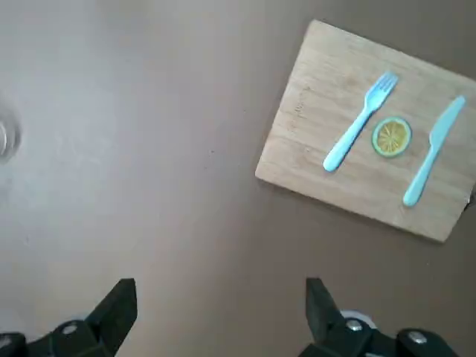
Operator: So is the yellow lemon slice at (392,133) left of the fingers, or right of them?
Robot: Right, I think.
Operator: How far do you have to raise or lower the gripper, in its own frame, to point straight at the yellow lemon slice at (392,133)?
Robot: The up/down offset of the yellow lemon slice at (392,133) from the tool axis, in the end effector's frame, is 3.6 inches up.
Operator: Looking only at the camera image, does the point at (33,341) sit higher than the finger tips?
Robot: No.
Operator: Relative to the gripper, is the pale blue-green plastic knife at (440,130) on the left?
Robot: No.
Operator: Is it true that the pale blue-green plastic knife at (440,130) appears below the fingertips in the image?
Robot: No.
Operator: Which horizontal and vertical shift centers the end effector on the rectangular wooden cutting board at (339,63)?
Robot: Move the gripper 6.0 inches right and 7.5 inches up.
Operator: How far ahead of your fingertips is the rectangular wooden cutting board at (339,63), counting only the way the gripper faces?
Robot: About 11.1 inches.
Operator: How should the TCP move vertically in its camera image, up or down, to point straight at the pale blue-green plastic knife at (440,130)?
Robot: Move the hand up.
